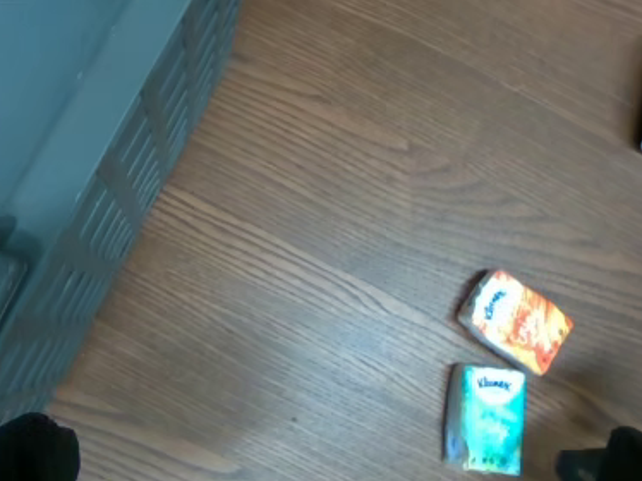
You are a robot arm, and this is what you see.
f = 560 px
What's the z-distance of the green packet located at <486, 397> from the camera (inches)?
16.0 inches

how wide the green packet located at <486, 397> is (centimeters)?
5.4 centimeters

